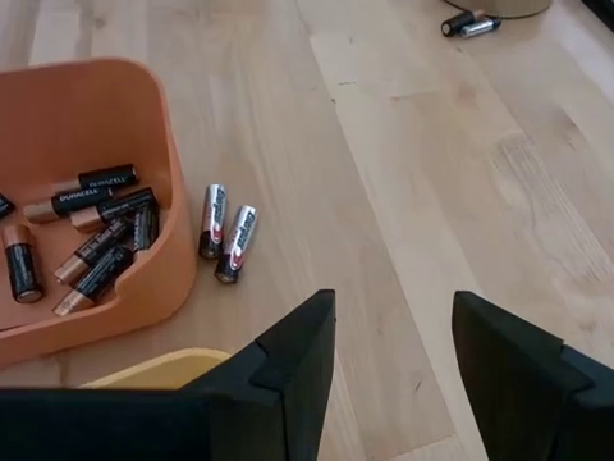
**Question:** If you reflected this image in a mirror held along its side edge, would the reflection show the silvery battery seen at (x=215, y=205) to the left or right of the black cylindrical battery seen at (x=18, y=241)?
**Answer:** left

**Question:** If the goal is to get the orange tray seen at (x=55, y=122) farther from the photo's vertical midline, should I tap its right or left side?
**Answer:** right

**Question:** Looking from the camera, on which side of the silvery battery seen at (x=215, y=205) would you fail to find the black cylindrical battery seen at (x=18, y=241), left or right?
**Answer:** right

